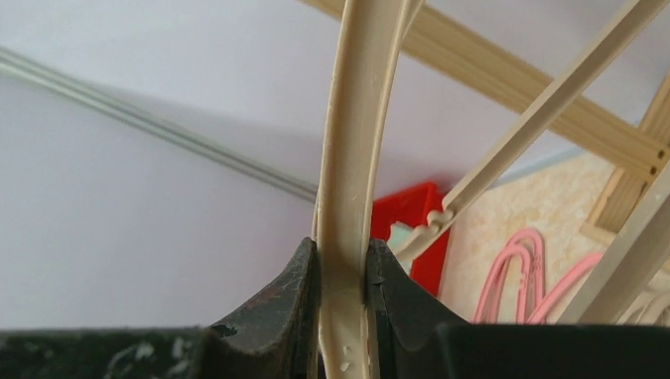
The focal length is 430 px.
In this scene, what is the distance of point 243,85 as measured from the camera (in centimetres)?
78.6

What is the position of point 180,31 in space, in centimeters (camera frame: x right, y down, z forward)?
(-24.5, -25.2, 69.3)

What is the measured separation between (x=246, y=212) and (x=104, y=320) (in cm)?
35.1

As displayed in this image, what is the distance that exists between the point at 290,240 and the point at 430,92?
528mm

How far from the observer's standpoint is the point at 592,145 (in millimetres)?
472

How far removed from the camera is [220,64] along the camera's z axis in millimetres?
747

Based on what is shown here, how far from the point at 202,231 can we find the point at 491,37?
0.707 metres

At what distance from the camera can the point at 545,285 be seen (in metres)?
0.611

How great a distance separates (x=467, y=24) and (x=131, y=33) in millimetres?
541

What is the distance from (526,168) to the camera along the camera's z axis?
744 mm

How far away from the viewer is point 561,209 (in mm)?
639

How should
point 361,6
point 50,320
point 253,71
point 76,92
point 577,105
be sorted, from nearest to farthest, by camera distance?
point 361,6 → point 577,105 → point 253,71 → point 50,320 → point 76,92

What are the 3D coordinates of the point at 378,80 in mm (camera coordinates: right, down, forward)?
(11, -28, 110)

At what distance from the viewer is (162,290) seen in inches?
35.27

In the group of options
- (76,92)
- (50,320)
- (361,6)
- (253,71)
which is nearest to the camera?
(361,6)

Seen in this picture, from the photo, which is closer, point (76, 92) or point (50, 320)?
point (50, 320)

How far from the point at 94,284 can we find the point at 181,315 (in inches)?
6.78

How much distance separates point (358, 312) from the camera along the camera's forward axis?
127mm

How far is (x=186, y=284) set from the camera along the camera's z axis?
91.7cm

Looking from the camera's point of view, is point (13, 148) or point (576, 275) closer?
point (576, 275)

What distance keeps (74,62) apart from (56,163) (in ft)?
0.666

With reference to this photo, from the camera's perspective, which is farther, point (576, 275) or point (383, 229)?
point (383, 229)

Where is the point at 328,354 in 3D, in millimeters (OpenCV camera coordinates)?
(-2, 50, 130)
